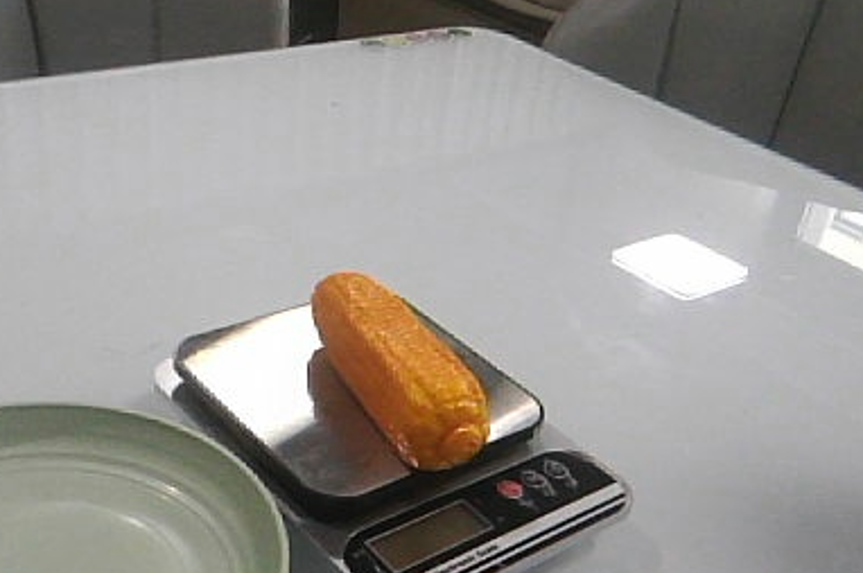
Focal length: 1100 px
width across the corn - 1.7 inches
the corn camera range - 18.5 inches
depth to the scale - 18.1 inches
